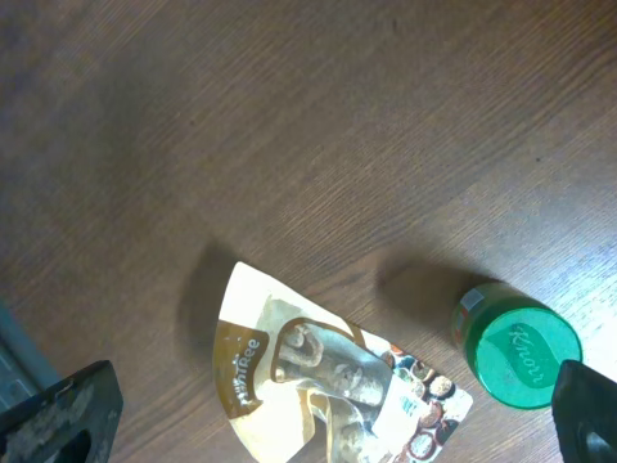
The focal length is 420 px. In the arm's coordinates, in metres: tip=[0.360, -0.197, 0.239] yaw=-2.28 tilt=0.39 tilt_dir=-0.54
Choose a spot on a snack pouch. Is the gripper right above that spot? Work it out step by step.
Snack pouch: at (302, 367)
Going straight down, the gripper lands at: (363, 258)
Gap right in the picture: about -0.045 m
Gap up in the picture: about -0.078 m
Picture right, in the arm's axes = (cos(yaw), sin(yaw)) = (cos(-2.28), sin(-2.28)) = (-0.651, -0.759)
Picture up, in the arm's axes = (-sin(yaw), cos(yaw)) = (0.759, -0.651)
Move = gap right * picture right + gap up * picture up = -0.045 * (-0.651, -0.759) + (-0.078) * (0.759, -0.651) = (-0.030, 0.085) m
Goal = tip + move = (0.360, -0.197) + (-0.030, 0.085) = (0.330, -0.112) m
Distance to move = sqrt((-0.030)^2 + 0.085^2) = 0.090 m
Lined up (within 0.02 m)? 0.090 >= 0.02, so no
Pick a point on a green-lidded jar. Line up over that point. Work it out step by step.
Green-lidded jar: at (514, 338)
Going straight down, the gripper lands at: (363, 258)
Gap right in the picture: about 0.094 m
Gap up in the picture: about -0.039 m
Picture right, in the arm's axes = (cos(yaw), sin(yaw)) = (cos(-2.28), sin(-2.28)) = (-0.651, -0.759)
Picture up, in the arm's axes = (-sin(yaw), cos(yaw)) = (0.759, -0.651)
Move = gap right * picture right + gap up * picture up = 0.094 * (-0.651, -0.759) + (-0.039) * (0.759, -0.651) = (-0.091, -0.046) m
Goal = tip + move = (0.360, -0.197) + (-0.091, -0.046) = (0.269, -0.243) m
Distance to move = sqrt((-0.091)^2 + (-0.046)^2) = 0.102 m
Lined up before moving (within 0.02 m)? 0.102 >= 0.02, so no
